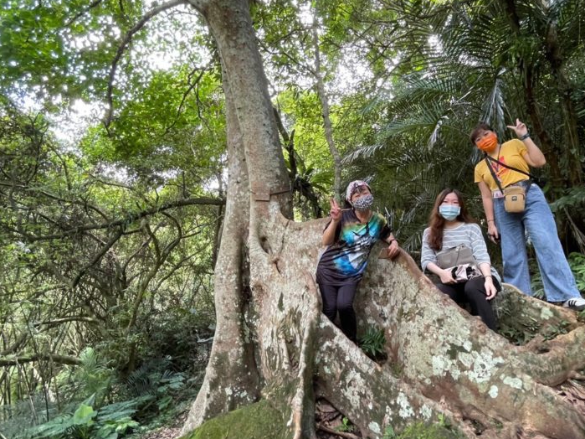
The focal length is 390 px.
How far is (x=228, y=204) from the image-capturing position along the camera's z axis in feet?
14.7

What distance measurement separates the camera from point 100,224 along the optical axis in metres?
7.55

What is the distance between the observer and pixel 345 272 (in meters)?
3.33

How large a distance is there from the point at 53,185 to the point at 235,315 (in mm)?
5675

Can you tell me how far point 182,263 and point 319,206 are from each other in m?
3.88

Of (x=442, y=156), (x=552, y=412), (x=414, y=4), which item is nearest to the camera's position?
(x=552, y=412)

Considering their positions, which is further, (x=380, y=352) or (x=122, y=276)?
(x=122, y=276)

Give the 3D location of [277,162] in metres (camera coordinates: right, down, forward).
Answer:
(-0.14, -0.62, 4.22)

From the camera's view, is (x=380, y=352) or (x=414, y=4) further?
(x=414, y=4)

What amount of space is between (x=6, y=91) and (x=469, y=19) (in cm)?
720

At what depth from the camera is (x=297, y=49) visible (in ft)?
25.2

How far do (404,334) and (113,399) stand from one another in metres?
6.64

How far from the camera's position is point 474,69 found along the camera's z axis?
4.48m

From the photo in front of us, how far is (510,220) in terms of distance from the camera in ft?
11.5

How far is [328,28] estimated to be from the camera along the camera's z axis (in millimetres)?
7104

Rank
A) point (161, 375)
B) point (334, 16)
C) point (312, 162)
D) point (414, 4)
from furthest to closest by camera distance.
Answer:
point (312, 162) > point (161, 375) > point (334, 16) > point (414, 4)

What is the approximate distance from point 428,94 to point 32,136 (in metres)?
7.04

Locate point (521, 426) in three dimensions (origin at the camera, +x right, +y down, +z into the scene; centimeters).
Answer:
(141, 127, 224)

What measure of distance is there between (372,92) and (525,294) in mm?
5319

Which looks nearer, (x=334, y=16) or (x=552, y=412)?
(x=552, y=412)

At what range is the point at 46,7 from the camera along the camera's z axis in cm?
629

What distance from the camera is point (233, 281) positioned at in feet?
13.2

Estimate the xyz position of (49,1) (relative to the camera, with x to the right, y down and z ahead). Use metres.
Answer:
(-3.69, -3.35, 6.40)
